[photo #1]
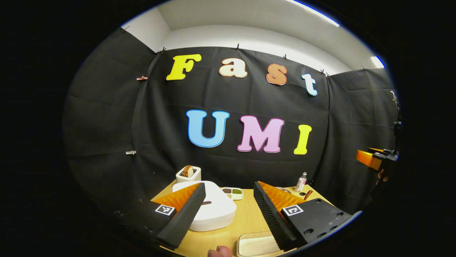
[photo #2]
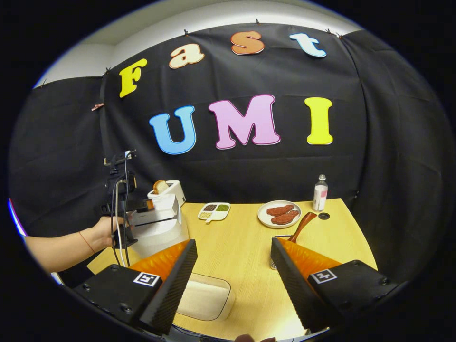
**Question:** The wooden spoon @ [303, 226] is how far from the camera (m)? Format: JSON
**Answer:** {"value_m": 0.379}

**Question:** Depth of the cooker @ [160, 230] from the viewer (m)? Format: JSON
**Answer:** {"value_m": 0.397}

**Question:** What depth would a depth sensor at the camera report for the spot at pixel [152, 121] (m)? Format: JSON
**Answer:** {"value_m": 0.852}

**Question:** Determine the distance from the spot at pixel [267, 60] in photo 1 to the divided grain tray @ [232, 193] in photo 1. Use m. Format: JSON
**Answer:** {"value_m": 1.302}

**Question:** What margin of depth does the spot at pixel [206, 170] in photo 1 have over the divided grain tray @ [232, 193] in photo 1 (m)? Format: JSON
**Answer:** {"value_m": 0.138}

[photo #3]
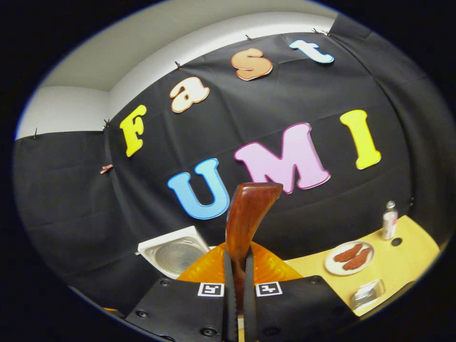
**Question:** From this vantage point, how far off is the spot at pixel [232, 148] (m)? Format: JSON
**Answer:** {"value_m": 0.694}

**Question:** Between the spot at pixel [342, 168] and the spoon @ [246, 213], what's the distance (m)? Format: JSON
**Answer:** {"value_m": 0.666}

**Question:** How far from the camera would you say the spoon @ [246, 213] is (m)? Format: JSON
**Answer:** {"value_m": 0.100}

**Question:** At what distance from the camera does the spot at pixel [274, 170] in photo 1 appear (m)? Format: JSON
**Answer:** {"value_m": 0.832}

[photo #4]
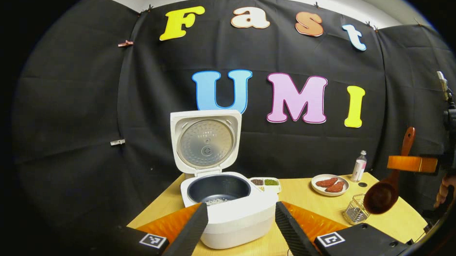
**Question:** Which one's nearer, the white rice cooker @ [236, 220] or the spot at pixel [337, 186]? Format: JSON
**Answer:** {"value": "white rice cooker @ [236, 220]"}

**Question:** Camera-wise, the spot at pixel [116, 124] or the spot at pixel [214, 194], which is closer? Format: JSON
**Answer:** {"value": "spot at pixel [214, 194]"}

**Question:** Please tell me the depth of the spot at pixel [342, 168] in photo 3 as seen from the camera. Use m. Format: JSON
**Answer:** {"value_m": 0.539}

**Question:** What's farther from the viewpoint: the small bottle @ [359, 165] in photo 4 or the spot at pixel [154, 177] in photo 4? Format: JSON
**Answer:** {"value": "spot at pixel [154, 177] in photo 4"}

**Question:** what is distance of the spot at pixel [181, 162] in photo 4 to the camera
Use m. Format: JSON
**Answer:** {"value_m": 0.508}

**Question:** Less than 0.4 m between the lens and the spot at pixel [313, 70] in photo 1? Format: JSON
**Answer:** {"value": false}

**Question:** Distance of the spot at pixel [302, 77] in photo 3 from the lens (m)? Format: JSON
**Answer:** {"value_m": 0.560}

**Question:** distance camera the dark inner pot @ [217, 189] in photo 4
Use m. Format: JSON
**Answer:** {"value_m": 0.551}

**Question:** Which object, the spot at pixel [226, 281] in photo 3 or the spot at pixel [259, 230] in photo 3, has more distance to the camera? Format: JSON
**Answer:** {"value": "spot at pixel [259, 230] in photo 3"}

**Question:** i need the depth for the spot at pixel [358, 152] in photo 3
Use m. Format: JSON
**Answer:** {"value_m": 0.505}

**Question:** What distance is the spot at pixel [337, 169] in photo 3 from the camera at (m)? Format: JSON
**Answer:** {"value_m": 0.550}

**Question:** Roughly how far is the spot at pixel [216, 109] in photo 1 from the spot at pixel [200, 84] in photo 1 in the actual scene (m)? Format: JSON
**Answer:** {"value_m": 0.287}

